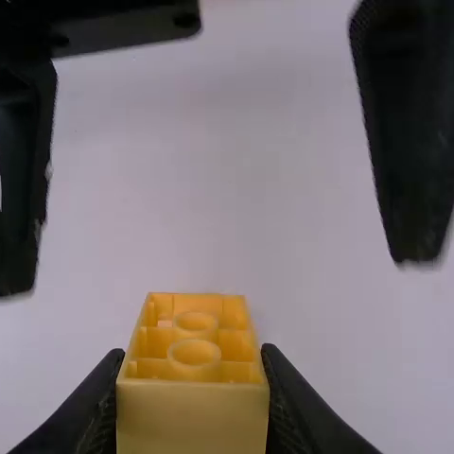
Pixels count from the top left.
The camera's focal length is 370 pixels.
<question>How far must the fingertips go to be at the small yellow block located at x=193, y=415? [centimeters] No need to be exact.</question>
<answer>2</answer>
